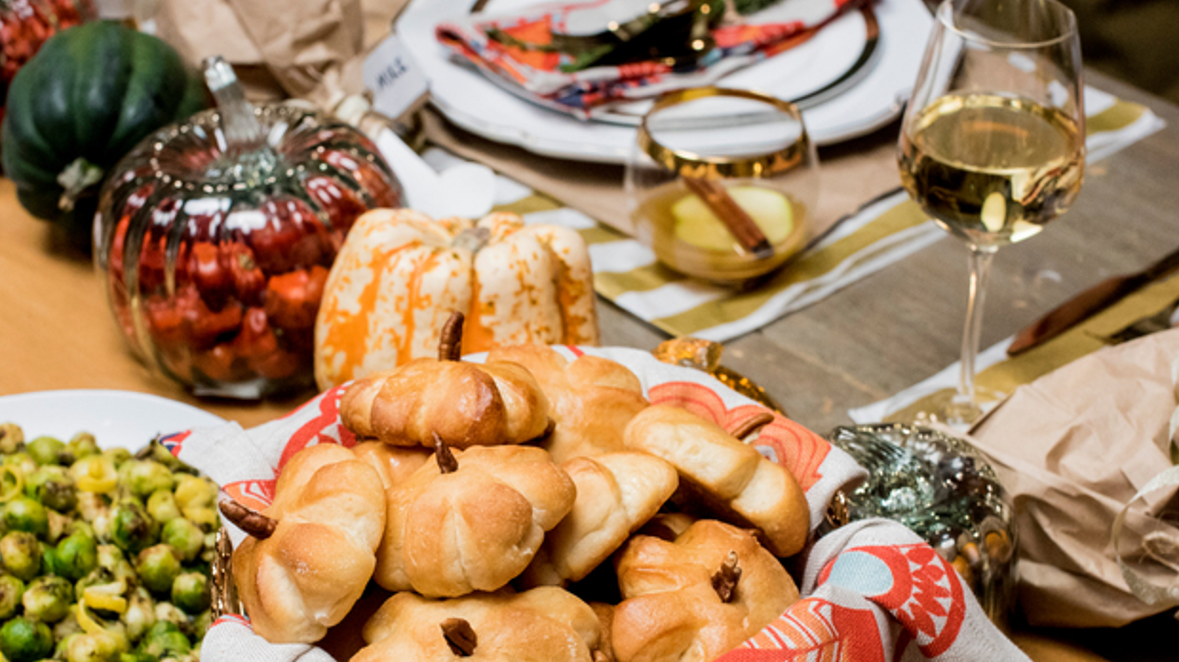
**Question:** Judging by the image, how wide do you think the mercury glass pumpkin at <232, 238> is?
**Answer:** 14.5 centimeters

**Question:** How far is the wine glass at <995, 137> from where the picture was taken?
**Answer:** 91.1 centimeters

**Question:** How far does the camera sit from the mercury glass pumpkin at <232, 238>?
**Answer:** 94.7 centimeters

